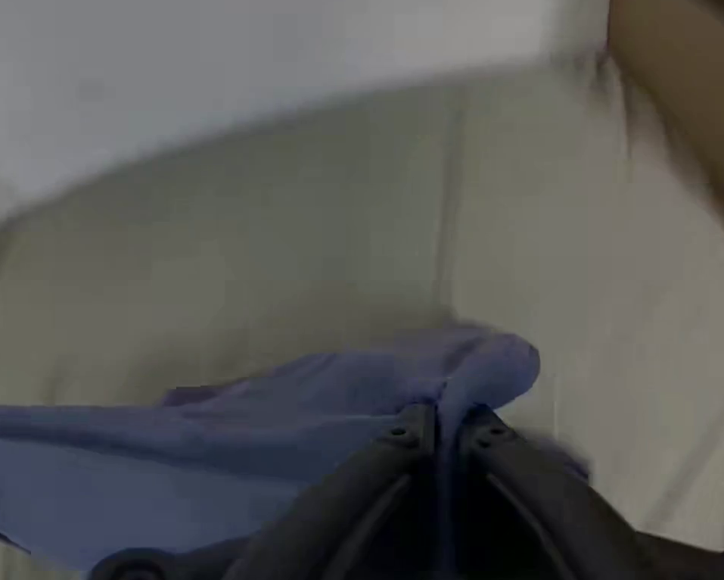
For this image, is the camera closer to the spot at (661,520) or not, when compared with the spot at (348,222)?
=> yes
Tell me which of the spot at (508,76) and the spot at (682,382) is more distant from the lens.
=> spot at (508,76)
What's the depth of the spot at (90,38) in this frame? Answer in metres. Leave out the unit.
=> 0.563
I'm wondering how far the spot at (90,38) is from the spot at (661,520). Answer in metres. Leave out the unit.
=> 0.957
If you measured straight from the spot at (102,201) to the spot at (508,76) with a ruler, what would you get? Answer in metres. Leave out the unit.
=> 0.729
